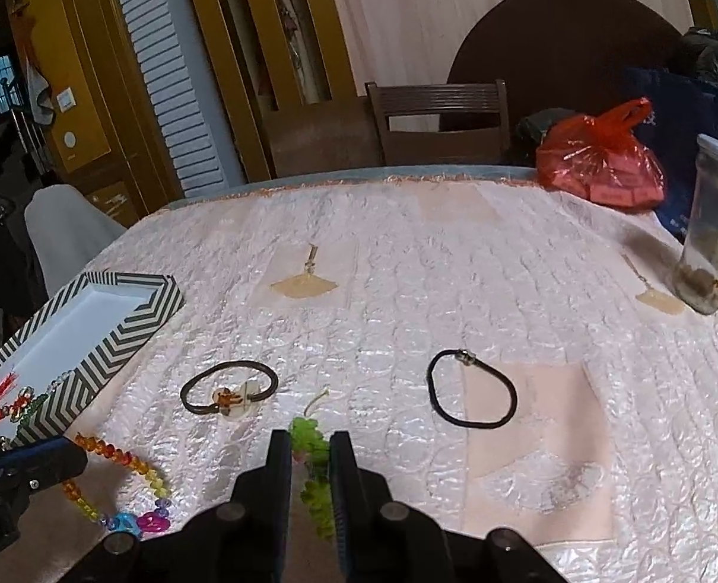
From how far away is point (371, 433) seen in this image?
21.2 centimetres

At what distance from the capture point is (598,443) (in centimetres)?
17.9

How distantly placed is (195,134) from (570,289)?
123.4 cm

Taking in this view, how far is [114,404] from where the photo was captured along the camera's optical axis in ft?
0.821

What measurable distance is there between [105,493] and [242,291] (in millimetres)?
245

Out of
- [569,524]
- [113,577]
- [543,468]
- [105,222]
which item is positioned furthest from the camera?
[105,222]

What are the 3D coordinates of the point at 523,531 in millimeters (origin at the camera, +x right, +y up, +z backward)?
(93, -119, -146)

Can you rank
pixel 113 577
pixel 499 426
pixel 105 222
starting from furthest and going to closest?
pixel 105 222
pixel 499 426
pixel 113 577

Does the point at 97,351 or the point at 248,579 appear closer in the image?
the point at 248,579

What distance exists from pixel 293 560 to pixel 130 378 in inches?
8.90

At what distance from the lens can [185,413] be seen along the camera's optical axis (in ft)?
0.785

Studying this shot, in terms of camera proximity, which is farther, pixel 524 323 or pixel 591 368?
pixel 524 323

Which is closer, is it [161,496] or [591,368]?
[161,496]

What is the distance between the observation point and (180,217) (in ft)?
2.109

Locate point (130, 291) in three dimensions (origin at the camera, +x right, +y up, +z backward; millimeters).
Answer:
(-288, 9, -397)

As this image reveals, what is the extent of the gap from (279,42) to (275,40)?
0.051ft

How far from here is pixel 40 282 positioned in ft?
2.555

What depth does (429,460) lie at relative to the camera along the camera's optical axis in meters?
0.192

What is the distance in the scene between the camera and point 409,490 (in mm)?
178

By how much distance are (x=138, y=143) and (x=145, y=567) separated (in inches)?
55.13

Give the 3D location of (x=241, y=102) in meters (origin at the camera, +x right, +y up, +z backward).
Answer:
(-0.355, 0.641, -1.043)

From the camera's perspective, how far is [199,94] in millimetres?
1040

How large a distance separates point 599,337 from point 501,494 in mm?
169
